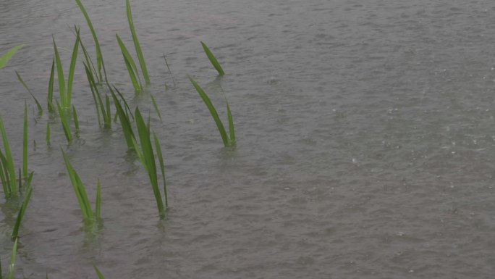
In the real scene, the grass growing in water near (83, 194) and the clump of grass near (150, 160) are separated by 0.28m, point to point.
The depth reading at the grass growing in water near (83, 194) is 4.28m.
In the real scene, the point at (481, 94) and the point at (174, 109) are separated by 1.44m, point to point.
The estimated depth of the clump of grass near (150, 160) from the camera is 4.33m.
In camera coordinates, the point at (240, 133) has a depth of 5.08m.
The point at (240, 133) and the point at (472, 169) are 1.08m apart.
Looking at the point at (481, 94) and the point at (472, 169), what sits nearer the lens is the point at (472, 169).
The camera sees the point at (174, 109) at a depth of 5.49m.
